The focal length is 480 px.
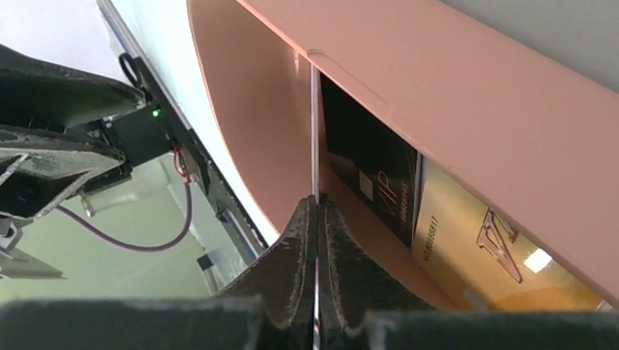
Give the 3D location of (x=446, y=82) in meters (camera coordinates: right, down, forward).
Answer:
(0.026, -0.018, 0.089)

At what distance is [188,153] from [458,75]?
0.475 meters

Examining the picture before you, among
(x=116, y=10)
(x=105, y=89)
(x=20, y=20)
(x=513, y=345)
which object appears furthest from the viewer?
(x=20, y=20)

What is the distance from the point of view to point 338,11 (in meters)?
0.109

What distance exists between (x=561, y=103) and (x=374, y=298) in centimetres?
4.9

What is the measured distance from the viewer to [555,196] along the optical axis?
69mm

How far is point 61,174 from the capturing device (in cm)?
19.7

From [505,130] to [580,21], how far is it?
0.102 feet

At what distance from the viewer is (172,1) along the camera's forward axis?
34.9cm

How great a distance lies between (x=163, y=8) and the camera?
0.382 metres

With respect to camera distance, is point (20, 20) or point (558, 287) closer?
point (558, 287)

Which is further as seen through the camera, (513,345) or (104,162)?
(104,162)

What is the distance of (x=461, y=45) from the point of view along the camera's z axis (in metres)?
0.098

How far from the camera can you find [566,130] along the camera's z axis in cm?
7.9

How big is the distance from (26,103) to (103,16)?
2.065 feet

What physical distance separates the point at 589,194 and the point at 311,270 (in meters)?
0.048

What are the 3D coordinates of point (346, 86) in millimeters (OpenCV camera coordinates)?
(7, -17, 89)

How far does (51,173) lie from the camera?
19.6 centimetres

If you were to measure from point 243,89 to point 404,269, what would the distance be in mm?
92

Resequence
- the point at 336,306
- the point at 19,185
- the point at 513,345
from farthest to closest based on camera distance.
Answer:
the point at 19,185
the point at 336,306
the point at 513,345

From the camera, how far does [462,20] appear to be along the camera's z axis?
10.7 cm

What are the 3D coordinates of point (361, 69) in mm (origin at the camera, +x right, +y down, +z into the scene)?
(10, -21, 92)

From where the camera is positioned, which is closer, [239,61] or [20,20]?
[239,61]
